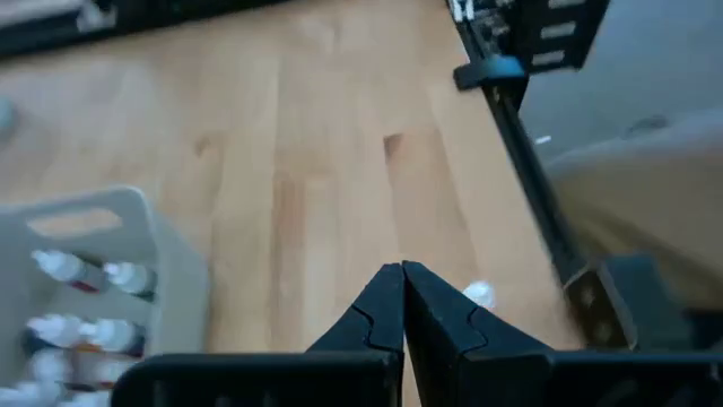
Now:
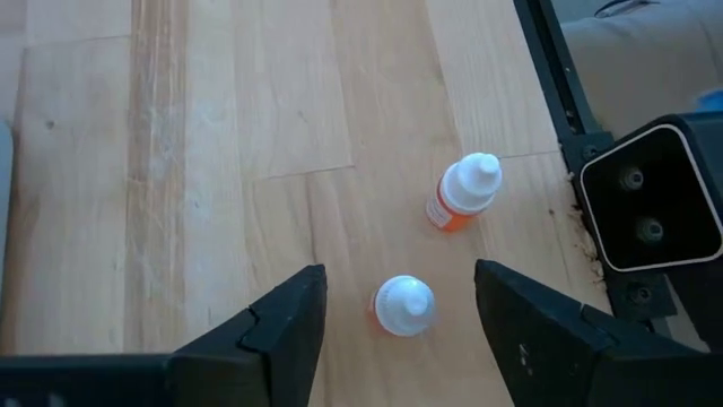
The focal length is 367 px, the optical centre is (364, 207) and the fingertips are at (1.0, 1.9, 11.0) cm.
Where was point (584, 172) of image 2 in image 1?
[567, 288]
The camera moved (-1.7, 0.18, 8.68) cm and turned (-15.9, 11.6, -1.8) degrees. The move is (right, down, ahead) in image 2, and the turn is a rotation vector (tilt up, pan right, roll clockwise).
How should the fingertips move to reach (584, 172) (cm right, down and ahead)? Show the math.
Match in image 1: (567, 288)
Lens distortion: small
Without the rotation = (567, 288) rotated by (15.9, -11.6, 1.8) degrees = (474, 187)
Shift in x = 474 - 584 = -110 px
Pixels from centre = 474 - 364 = 110 px
Depth = (focal length * move right - pixels from centre * move ahead) / shift = (367 * (-1.7) - 110 * 8.68) / (-110) = (-623.9 - 954.8) / (-110) = -1578.7 / (-110) = 14.4 cm
Right of the camera = (x - centre x) * depth / focal length = (584 - 364) * 14.4 / 367 = 8.6 cm
Down from the camera = (y - centre y) * depth / focal length = (172 - 207) * 14.4 / 367 = -1.4 cm
From the fingertips = (right, down, depth) - fingertips = (8.6, -1.4, 14.4) - (1.0, 1.9, 11.0) = (7.6, -3.3, 3.4) cm
Between the fingers? no
